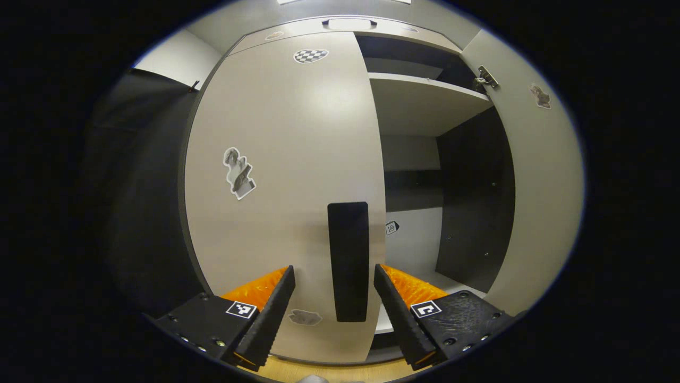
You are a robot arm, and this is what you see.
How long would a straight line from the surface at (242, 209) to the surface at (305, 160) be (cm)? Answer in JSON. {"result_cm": 9.7}
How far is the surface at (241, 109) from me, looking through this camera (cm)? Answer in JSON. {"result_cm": 17.0}
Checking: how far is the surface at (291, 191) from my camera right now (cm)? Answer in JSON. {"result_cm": 17.2}
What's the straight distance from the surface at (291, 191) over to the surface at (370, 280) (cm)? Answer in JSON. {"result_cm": 13.7}
